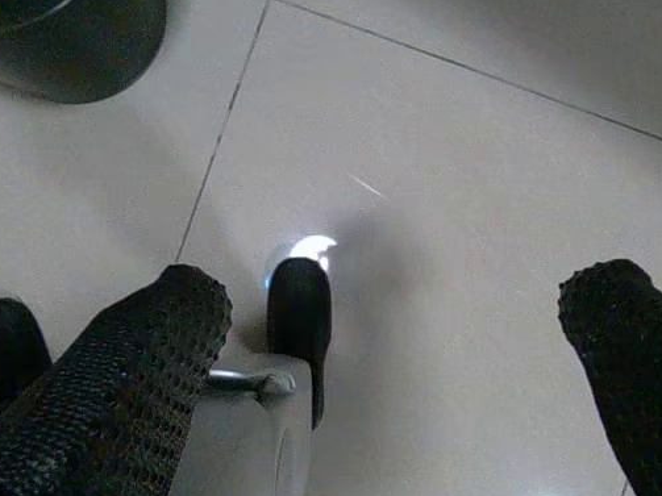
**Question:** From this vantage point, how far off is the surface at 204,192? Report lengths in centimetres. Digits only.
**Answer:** 59.0

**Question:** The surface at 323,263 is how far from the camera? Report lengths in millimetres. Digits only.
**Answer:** 591

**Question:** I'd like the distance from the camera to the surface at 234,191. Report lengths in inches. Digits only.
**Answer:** 23.2

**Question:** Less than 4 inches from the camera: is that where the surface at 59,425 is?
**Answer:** yes

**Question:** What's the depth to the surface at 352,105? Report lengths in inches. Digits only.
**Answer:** 22.9

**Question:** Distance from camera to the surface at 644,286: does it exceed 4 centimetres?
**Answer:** yes

